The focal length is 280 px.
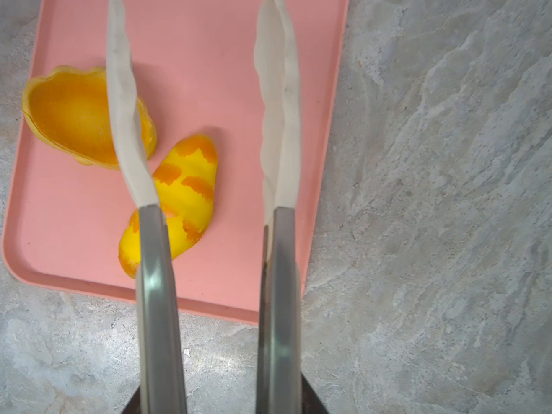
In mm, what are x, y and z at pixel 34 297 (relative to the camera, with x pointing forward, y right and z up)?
(217, -218, -77)

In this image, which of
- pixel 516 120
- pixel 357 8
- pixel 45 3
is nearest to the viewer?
pixel 45 3

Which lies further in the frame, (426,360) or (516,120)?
(516,120)

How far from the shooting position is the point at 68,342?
0.22 meters

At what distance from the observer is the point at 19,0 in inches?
9.21

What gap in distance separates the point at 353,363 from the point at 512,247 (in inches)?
7.22

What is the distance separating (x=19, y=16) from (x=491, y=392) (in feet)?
1.80

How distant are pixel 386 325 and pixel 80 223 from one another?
29.7 cm

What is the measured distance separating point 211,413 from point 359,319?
6.26 inches

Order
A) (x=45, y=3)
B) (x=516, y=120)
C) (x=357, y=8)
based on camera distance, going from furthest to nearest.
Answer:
1. (x=516, y=120)
2. (x=357, y=8)
3. (x=45, y=3)

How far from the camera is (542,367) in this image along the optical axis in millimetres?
312

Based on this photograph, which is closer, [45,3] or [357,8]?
[45,3]

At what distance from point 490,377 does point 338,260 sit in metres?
0.18

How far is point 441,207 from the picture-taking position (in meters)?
0.30

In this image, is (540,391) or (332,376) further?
(540,391)

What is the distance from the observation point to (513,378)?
30.5 cm

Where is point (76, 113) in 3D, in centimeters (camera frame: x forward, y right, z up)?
(18.9, -14.7, 6.4)

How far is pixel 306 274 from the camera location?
0.27 meters

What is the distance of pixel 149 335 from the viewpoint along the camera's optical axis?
6.2cm

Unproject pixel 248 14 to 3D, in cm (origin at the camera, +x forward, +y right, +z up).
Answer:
(27.2, -2.8, 16.5)

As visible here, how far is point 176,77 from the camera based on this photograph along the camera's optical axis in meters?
0.25

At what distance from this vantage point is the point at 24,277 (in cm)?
20.8

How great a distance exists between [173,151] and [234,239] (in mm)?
90
